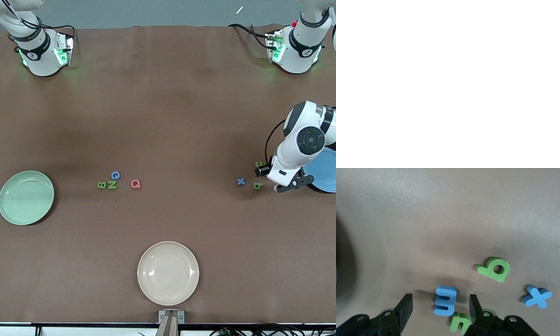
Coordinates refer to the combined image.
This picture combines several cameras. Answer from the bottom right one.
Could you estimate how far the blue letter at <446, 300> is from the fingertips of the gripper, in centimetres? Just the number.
1.1
